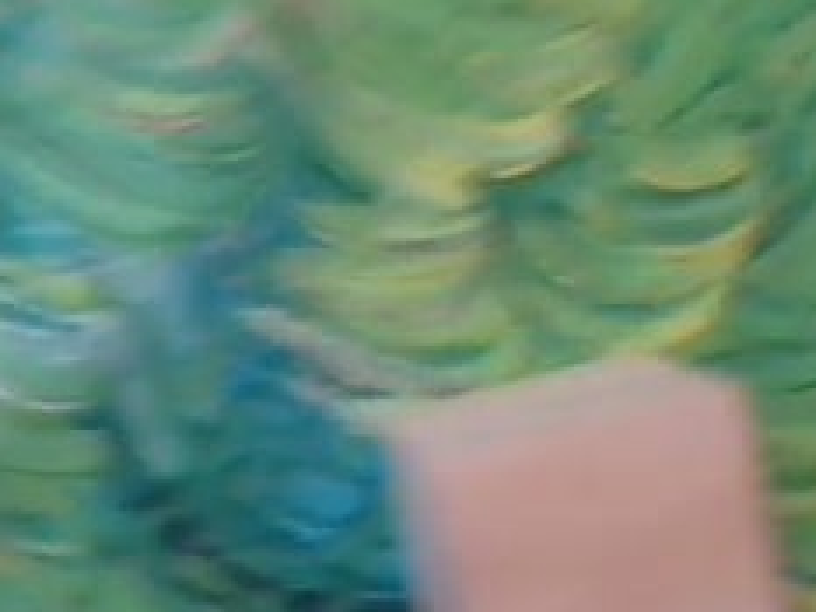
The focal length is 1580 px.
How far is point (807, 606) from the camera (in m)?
0.360
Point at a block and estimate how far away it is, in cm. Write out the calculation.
Pixel: (572, 477)
Opposite edges: (417, 582), (763, 510)
Apparent span = √((763 − 417)² + (582 − 510)²) = 353 px
Physical span ≈ 6.7 cm
Distance from the camera = focal length × physical span ÷ apparent span = 1580 × 6.7 ÷ 353 = 30.0 cm
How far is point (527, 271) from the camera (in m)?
0.350
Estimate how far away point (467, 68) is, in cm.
34.6
